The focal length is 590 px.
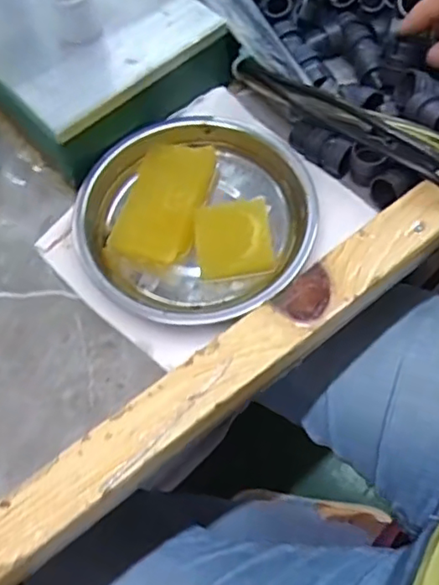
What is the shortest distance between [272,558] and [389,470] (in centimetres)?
10.8

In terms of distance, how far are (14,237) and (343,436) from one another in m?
0.267

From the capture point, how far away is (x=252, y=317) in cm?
29.6

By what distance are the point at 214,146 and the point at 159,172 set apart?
1.52 inches

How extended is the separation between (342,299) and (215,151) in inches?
5.01

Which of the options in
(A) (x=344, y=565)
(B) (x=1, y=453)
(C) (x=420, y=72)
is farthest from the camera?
(A) (x=344, y=565)

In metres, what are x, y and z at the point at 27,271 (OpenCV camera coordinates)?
(-0.110, -0.012, 0.342)

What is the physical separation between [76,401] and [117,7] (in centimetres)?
23.8

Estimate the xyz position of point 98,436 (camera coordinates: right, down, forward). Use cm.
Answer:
(-5.6, 6.6, 27.5)

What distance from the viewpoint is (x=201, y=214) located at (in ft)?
1.095

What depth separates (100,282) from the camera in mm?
318

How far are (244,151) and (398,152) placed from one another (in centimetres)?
9.2

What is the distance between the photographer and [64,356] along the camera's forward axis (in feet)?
1.041

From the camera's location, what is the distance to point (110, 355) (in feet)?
1.038

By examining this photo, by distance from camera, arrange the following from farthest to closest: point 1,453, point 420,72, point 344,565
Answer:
point 344,565 → point 420,72 → point 1,453

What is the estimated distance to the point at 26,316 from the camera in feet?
1.080

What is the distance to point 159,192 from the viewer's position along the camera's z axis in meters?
0.346

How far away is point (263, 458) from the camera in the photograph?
0.857 metres

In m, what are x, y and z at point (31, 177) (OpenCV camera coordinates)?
(-0.116, -0.071, 0.371)

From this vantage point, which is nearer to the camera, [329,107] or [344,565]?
[329,107]

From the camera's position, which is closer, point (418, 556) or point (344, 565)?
point (418, 556)

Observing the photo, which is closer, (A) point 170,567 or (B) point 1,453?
(B) point 1,453

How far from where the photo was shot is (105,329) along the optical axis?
324 millimetres
